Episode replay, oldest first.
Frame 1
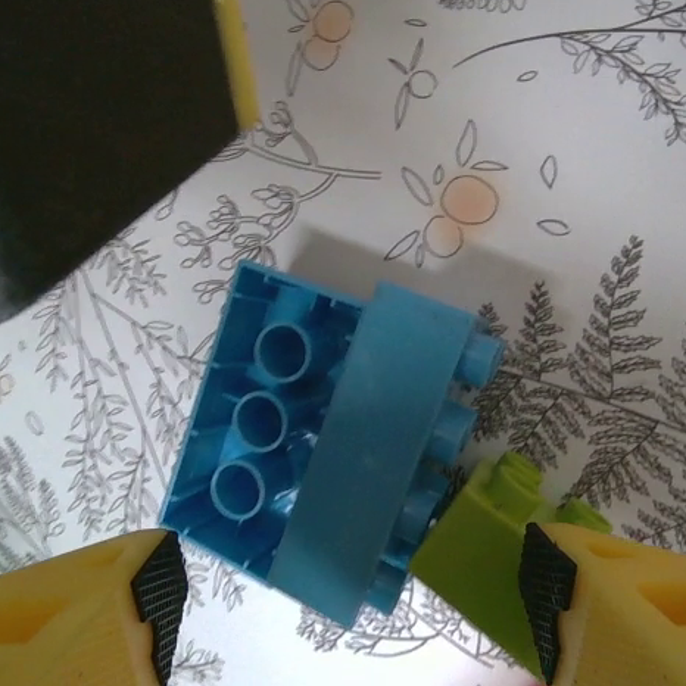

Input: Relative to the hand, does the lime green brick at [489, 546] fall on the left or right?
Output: right
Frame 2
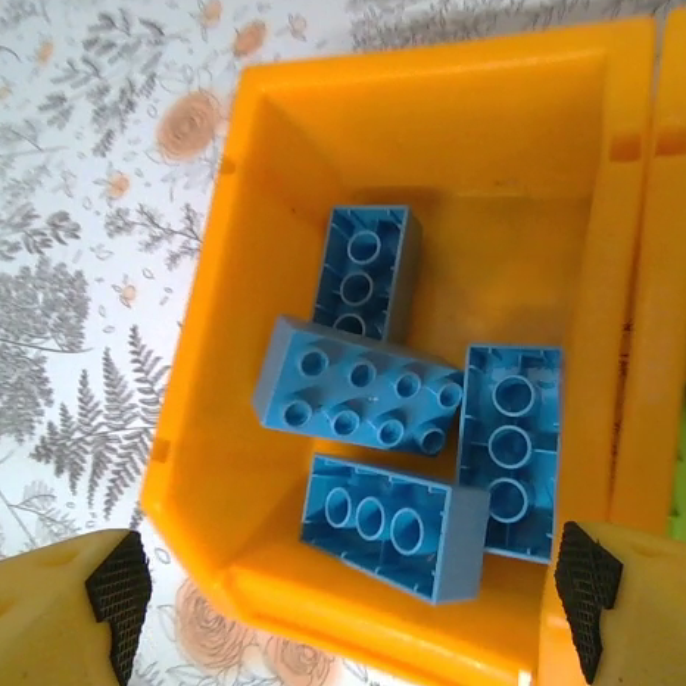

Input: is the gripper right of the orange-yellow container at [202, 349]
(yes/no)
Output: Yes
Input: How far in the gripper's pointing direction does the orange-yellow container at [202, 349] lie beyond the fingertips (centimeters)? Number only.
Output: 8.2
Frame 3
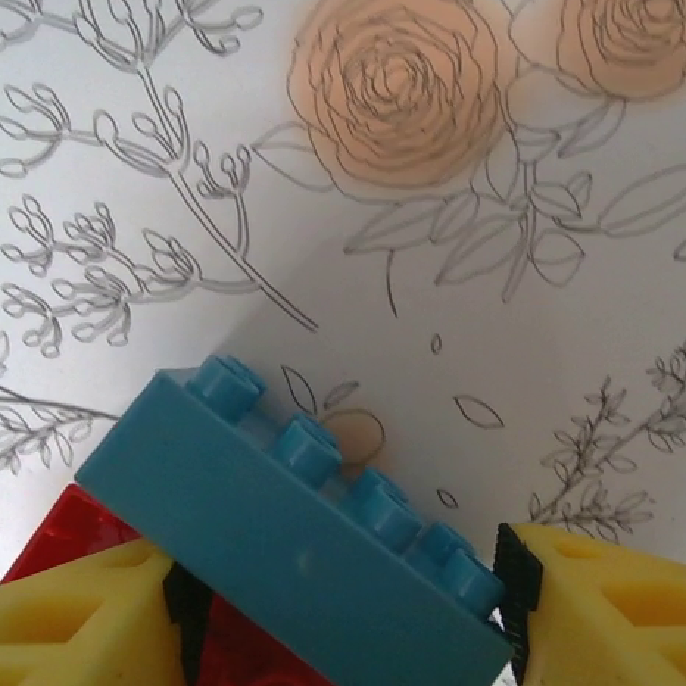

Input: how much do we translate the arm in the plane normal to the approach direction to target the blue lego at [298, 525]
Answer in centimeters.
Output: left 0.8, up 1.6
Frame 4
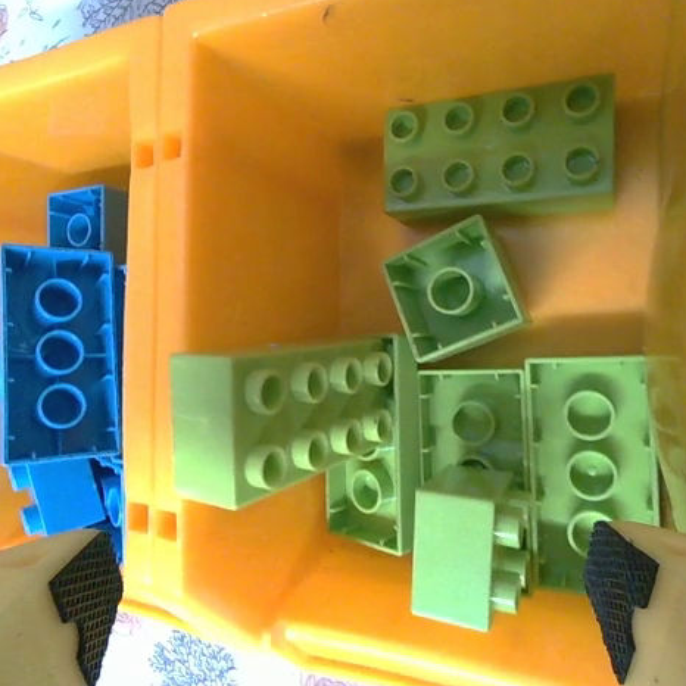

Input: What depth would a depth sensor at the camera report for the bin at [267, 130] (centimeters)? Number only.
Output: 15.3
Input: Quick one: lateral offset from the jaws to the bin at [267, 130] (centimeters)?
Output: left 2.1
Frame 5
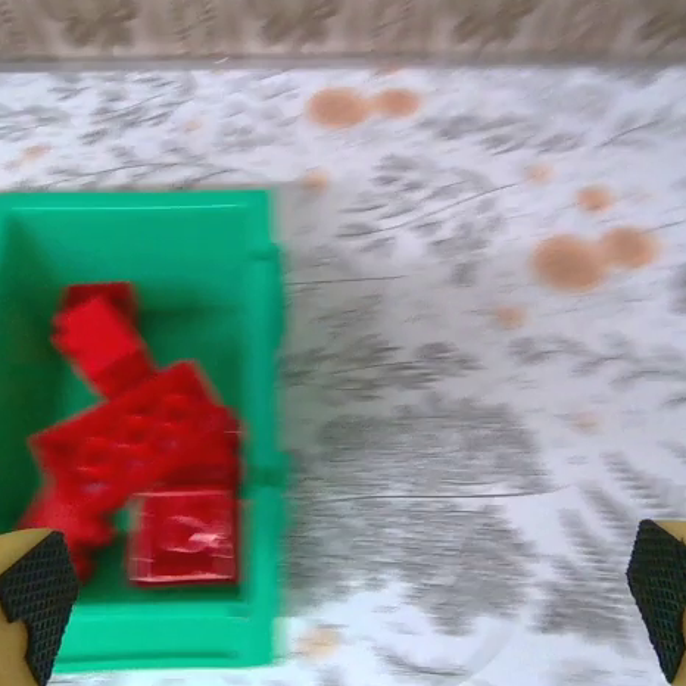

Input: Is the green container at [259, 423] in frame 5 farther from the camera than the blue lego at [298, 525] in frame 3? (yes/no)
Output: Yes
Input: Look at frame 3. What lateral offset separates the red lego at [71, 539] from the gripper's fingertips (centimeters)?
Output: left 5.0
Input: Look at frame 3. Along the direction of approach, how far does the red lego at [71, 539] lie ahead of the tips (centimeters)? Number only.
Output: 0.8
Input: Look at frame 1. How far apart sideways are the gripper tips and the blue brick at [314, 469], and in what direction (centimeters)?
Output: left 0.7
